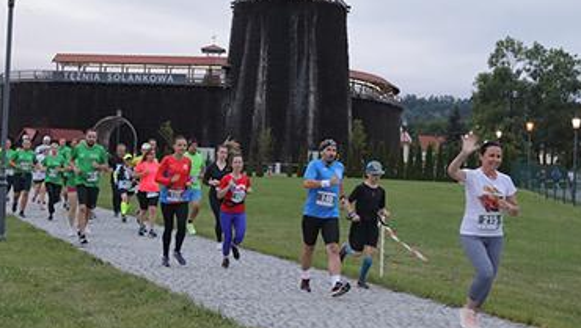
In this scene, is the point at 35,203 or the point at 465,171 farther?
the point at 35,203

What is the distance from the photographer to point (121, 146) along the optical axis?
23.2m

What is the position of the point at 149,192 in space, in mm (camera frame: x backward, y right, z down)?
(-18780, -2739, 549)

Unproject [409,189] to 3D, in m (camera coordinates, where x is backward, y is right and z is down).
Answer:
(-46.62, 5.81, 1.23)

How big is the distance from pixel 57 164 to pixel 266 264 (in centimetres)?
674

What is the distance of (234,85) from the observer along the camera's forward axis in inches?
2891

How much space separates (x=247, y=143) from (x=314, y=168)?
60.0 m

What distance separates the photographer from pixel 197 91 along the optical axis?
74.8m

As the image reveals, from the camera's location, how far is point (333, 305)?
421 inches

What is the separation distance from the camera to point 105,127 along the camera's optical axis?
73499mm

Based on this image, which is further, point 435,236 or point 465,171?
point 435,236

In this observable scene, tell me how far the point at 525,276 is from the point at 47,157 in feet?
33.7

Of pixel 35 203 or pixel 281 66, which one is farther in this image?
pixel 281 66

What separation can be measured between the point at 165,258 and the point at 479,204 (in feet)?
19.6

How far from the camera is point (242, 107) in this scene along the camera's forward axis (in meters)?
71.7

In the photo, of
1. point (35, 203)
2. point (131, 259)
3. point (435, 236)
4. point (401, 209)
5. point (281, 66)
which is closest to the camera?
point (131, 259)

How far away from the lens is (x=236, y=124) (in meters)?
72.1

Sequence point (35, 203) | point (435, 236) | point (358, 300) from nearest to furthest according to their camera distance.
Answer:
point (358, 300) < point (435, 236) < point (35, 203)

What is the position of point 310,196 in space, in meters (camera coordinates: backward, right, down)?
(-11.75, 0.24, 0.40)

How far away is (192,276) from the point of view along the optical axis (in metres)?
12.8

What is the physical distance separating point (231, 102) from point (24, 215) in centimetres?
5081

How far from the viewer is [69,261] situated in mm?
13654

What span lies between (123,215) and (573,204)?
25468mm
